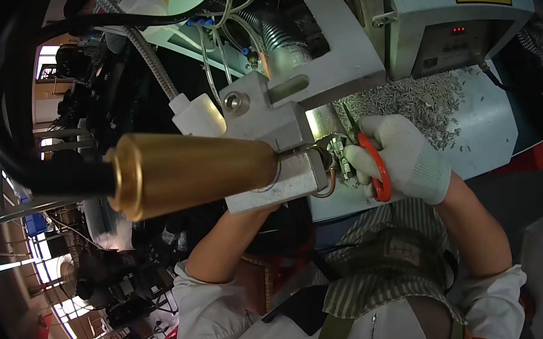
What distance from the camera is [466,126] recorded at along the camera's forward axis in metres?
0.166

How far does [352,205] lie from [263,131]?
22.2 cm

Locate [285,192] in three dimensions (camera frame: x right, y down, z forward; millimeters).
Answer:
(16, 26, 232)

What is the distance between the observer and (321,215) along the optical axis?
0.920 ft

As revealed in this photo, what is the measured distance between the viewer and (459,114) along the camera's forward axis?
0.170 meters

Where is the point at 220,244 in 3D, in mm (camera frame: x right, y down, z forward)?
(-72, 103, 265)

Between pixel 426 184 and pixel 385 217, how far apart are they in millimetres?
278

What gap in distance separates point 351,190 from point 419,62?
188 mm

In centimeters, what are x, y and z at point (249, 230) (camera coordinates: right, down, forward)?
(-3.0, 7.9, 25.8)

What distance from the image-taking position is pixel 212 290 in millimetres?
262

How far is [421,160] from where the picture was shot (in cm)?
14.6

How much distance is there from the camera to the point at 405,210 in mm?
372

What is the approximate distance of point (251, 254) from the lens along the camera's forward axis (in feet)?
2.216

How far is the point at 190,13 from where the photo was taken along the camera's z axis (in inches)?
3.27

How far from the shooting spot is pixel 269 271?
2.177 feet

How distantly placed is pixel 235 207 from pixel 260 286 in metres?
0.600
